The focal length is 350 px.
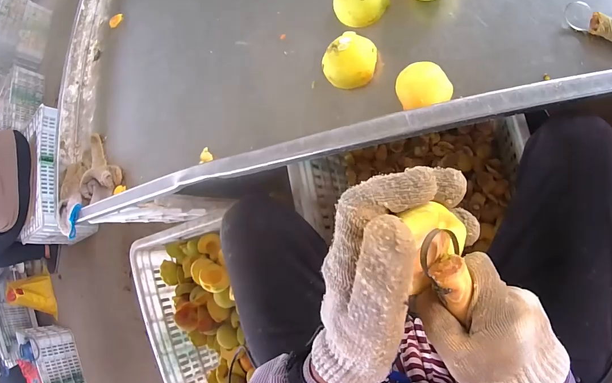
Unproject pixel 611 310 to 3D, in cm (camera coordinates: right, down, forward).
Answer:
(28.2, 12.0, 22.1)

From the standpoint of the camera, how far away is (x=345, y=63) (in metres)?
0.354

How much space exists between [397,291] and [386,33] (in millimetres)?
316

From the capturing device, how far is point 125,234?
3.810ft

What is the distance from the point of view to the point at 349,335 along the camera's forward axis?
0.182m

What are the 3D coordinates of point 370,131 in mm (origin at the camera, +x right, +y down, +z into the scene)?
(59, -55, 316)

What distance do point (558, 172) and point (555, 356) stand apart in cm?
15.7

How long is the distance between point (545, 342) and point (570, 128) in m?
0.187

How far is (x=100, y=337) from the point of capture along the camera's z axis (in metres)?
1.242

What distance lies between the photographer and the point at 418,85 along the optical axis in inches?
12.70

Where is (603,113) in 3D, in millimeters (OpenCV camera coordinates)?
(641, -165, 539)

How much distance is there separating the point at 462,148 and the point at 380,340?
22.41 inches

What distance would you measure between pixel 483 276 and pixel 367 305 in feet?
0.245

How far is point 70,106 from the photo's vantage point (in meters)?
0.668

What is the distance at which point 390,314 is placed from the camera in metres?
0.169

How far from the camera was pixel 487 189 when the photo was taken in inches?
24.29

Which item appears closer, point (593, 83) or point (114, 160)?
point (593, 83)

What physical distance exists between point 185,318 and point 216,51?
1.933ft

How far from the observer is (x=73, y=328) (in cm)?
137.7
